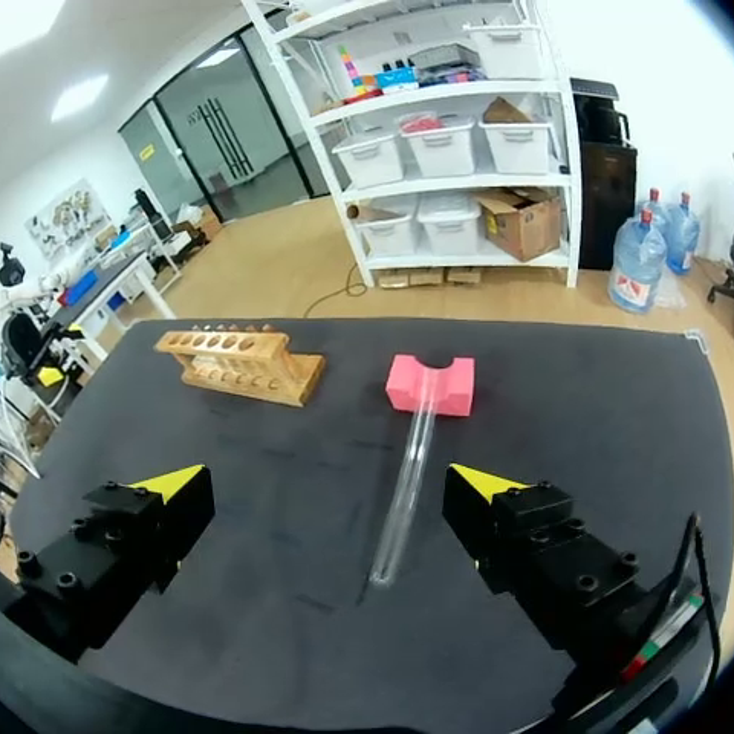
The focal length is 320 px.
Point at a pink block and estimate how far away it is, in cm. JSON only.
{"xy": [456, 381], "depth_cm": 28.0}
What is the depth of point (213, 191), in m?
3.78
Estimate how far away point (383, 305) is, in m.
1.71
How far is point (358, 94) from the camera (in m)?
1.08
